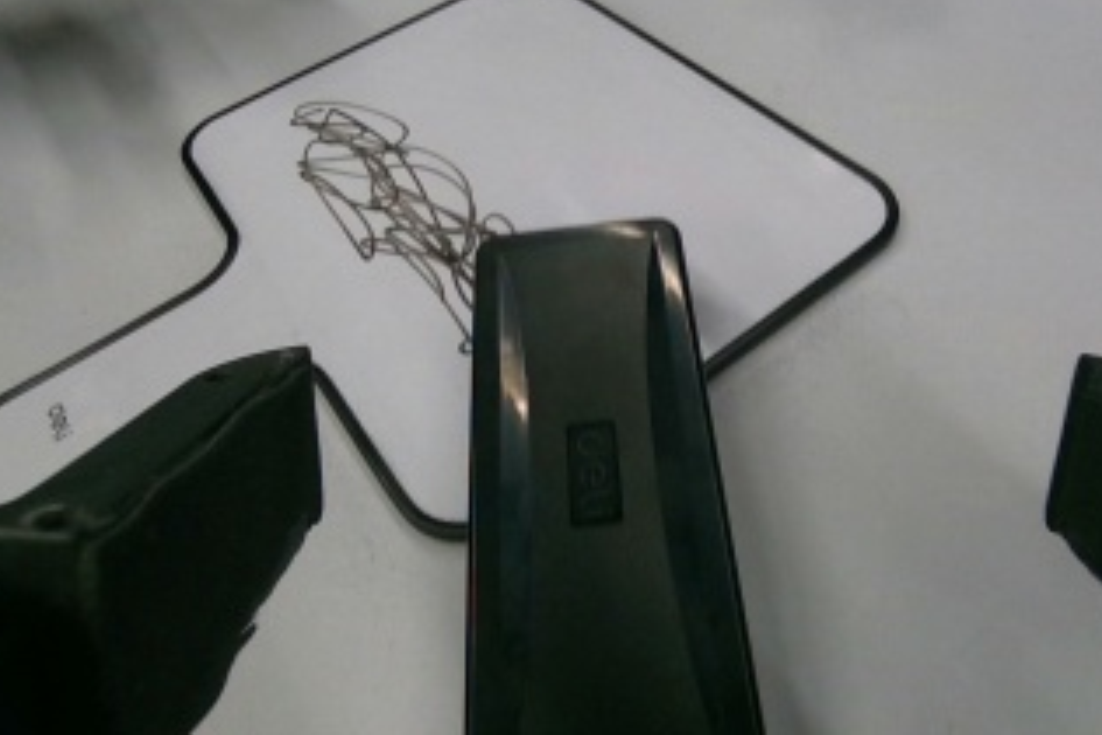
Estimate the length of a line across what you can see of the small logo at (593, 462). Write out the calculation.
True size ≈ 1.9 cm
Edge pixels: (591, 425), (597, 523)
Size in the image = √((597 − 591)² + (523 − 425)²) = 98 px
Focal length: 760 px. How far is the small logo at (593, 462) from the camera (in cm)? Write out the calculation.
Depth = focal length × true size ÷ size in the image = 760 × 1.9 ÷ 98 = 14.7 cm
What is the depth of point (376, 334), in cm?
21.0
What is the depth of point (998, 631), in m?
0.150
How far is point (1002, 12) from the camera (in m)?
0.273
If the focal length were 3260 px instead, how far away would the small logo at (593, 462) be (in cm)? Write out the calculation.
Depth = focal length × true size ÷ size in the image = 3260 × 1.9 ÷ 98 = 63.2 cm
